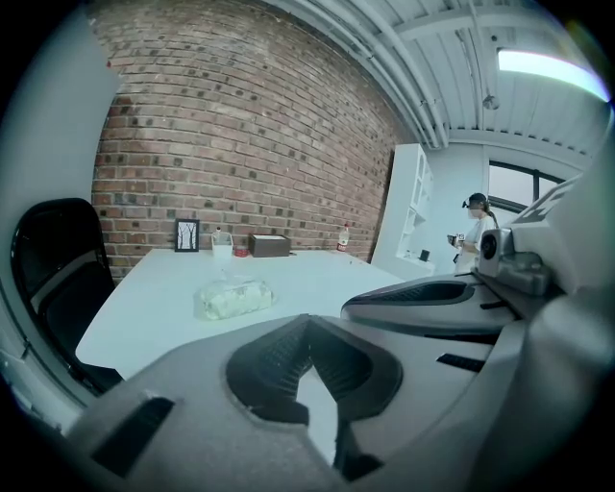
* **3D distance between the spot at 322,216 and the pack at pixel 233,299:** 0.83 m
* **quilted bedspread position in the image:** Not in frame
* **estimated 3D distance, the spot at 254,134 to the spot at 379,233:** 1.50 m
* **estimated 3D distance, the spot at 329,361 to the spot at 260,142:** 0.86 m
